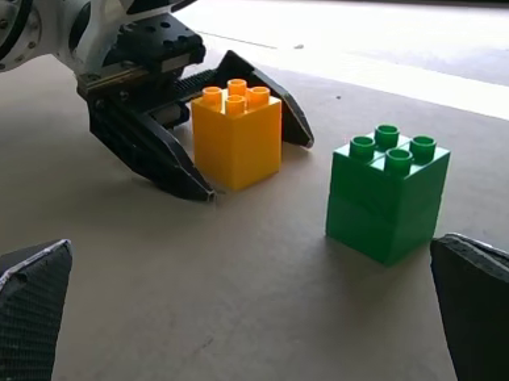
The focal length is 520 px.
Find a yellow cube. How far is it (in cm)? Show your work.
Pixel: (237, 118)
Endpoints: (236, 80), (236, 189)
Size in pixels = 189 − 80 = 109 px
Actual size ≈ 5.4 cm
Depth = focal length × actual size ÷ size in pixels = 520 × 5.4 ÷ 109 = 25.8 cm
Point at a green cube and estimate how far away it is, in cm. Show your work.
Pixel: (389, 176)
Endpoints: (371, 256), (397, 130)
Size in pixels = √((397 − 371)² + (256 − 130)²) = 129 px
Actual size ≈ 5.1 cm
Depth = focal length × actual size ÷ size in pixels = 520 × 5.1 ÷ 129 = 20.6 cm
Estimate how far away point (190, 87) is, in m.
0.301
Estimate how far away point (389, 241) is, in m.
0.199
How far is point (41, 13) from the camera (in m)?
0.299
